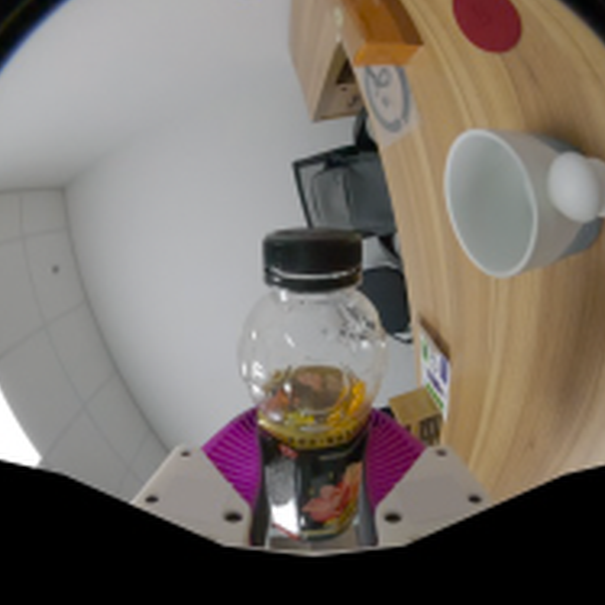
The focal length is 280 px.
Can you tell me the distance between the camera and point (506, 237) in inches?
5.88

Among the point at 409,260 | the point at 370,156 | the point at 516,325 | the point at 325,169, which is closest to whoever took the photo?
the point at 516,325

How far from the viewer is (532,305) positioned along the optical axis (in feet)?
0.65

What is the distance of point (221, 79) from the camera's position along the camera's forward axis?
122.4 centimetres

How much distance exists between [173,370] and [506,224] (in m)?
2.08

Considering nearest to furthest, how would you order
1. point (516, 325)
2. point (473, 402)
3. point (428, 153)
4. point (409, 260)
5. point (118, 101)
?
1. point (516, 325)
2. point (428, 153)
3. point (473, 402)
4. point (409, 260)
5. point (118, 101)

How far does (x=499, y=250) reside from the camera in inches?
5.71

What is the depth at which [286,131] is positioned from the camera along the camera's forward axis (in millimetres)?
1368

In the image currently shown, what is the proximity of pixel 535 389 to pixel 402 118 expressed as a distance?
0.40 meters

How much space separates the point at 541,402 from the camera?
19.0cm

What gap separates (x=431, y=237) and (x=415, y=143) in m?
0.14

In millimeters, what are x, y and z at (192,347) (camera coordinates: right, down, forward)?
(-740, 303, 1784)

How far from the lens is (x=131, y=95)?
119.2cm

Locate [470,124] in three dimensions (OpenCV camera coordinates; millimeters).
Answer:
(166, -179, 201)

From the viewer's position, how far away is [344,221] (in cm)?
110.9

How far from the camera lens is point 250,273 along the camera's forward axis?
64.13 inches

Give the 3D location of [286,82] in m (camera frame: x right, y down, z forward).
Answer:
(-0.111, -1.267, 1.258)

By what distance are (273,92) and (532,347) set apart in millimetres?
1695

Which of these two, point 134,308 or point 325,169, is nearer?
point 325,169

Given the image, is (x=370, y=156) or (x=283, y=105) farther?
(x=283, y=105)

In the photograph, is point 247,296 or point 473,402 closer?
point 473,402

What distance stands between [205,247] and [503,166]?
5.308 feet

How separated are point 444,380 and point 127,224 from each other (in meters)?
1.86
